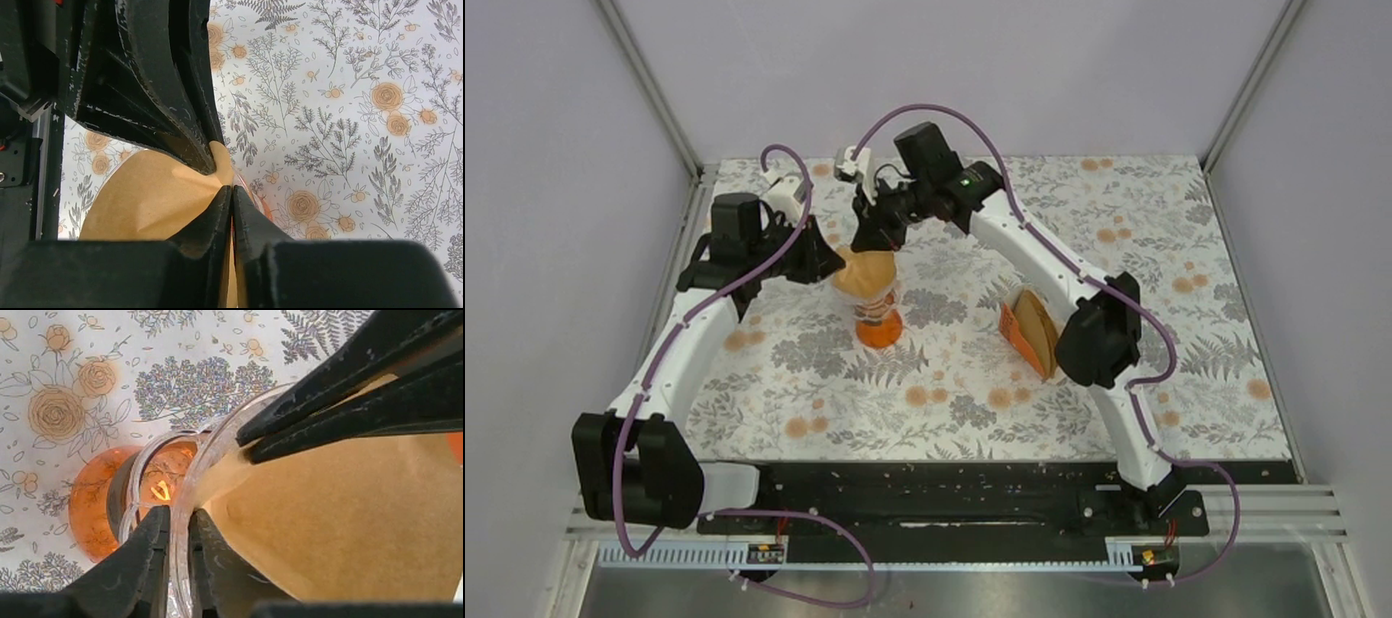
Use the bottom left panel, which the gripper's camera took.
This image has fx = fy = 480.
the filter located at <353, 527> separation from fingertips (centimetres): 5.8
